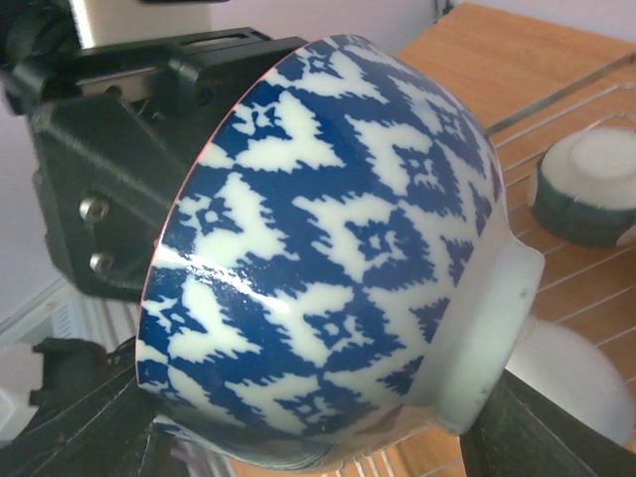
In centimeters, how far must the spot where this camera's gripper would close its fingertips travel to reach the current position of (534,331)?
22.0

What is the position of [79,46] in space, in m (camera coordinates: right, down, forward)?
(-0.090, -0.072, 0.147)

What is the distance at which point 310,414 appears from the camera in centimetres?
6.7

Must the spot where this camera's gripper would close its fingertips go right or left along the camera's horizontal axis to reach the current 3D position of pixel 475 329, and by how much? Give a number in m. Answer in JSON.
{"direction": "right", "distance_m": 0.029}

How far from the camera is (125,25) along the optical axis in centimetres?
13.6

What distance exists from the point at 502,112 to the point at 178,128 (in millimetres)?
488

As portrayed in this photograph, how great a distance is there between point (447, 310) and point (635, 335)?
370 mm

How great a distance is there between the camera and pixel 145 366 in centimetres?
6.9

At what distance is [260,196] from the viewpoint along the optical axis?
61 mm

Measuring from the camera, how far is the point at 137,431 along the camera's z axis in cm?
7.0

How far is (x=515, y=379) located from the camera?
7.3cm

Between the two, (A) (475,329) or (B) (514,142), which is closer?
(A) (475,329)

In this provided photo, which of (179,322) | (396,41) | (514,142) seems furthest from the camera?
(396,41)

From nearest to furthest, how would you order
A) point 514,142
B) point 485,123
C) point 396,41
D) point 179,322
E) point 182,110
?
1. point 179,322
2. point 182,110
3. point 514,142
4. point 485,123
5. point 396,41

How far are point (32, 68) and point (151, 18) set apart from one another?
5.0 centimetres

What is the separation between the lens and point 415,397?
0.073 m

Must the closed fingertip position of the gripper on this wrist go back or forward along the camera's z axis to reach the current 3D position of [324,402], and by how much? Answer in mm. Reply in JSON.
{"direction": "back", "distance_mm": 29}

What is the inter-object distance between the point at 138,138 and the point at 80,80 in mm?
37

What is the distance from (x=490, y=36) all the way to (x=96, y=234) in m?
0.668

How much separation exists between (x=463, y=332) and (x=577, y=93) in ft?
1.792

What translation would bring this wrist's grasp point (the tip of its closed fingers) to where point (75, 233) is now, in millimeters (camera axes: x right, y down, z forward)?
(-71, -35, 18)

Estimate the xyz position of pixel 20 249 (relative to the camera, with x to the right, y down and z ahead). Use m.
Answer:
(-0.446, 0.022, 0.584)

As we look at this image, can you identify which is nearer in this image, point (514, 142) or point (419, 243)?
point (419, 243)

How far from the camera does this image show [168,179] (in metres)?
0.098

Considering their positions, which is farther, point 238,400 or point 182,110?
point 182,110

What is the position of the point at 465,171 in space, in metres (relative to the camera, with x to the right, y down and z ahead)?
(0.028, -0.012, 0.072)

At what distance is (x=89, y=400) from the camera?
66mm
